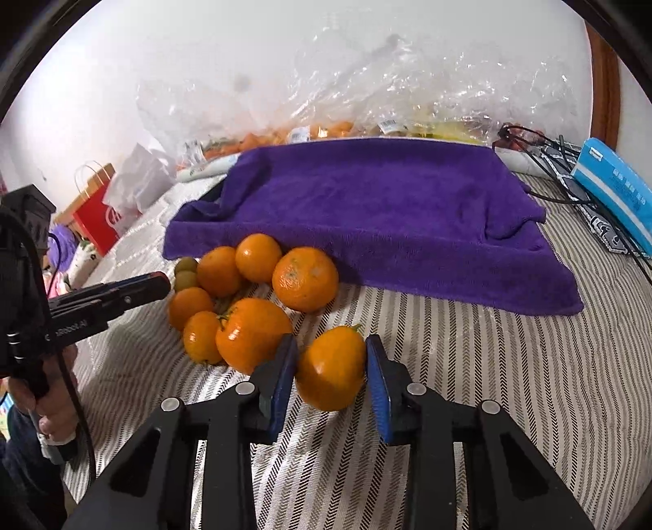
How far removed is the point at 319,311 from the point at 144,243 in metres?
0.32

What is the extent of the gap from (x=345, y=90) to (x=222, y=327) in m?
0.43

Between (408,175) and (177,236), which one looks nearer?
(177,236)

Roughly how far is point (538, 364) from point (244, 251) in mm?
204

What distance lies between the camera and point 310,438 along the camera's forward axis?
106 mm

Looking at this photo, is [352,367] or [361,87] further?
[361,87]

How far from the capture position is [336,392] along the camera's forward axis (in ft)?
0.32

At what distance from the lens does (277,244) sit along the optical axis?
172 mm

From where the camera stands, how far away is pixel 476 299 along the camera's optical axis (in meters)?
0.14

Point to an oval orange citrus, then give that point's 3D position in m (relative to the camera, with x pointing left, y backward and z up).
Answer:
(331, 367), at (0.000, -0.097, -0.036)

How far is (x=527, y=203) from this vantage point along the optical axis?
141 mm

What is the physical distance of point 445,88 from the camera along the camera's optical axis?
27.3 centimetres

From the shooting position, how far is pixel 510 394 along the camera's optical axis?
99mm

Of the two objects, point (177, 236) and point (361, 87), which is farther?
point (361, 87)

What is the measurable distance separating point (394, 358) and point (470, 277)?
0.216ft

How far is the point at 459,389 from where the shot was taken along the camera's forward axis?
11.0 cm

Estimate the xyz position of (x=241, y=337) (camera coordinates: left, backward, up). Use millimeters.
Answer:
(44, -114, -29)

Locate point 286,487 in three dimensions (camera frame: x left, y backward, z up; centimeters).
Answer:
(2.2, -8.8, -10.1)
